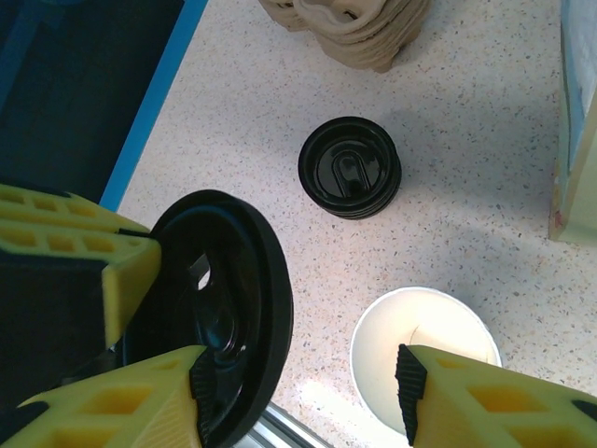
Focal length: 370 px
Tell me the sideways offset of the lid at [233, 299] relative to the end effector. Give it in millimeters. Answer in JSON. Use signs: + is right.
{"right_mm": -25}
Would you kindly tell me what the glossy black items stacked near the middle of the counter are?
They appear to be black plastic cup lids.
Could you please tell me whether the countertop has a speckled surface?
Yes, the countertop is covered in small speckles.
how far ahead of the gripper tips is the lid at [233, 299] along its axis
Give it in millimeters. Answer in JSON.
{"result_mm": 35}
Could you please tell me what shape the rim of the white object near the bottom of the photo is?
Its rim is round.
